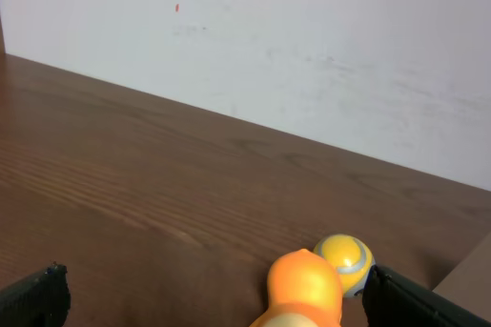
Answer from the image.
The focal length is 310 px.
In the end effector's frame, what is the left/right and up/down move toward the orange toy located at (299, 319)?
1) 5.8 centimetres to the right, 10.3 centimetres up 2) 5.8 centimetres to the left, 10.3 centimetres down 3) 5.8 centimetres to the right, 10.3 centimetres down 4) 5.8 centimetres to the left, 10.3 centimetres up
3)
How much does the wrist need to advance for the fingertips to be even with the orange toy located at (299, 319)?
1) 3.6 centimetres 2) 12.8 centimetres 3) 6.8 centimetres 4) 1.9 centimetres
3)
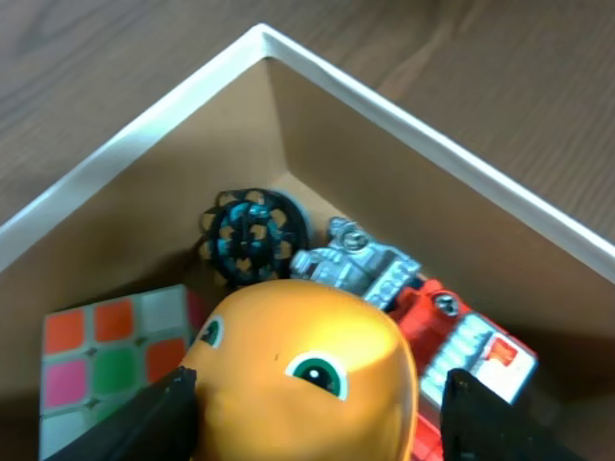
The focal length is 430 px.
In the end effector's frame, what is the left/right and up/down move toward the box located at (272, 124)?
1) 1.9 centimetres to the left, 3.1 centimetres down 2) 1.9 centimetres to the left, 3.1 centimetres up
2)
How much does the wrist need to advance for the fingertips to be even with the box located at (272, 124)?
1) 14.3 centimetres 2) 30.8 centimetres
1)
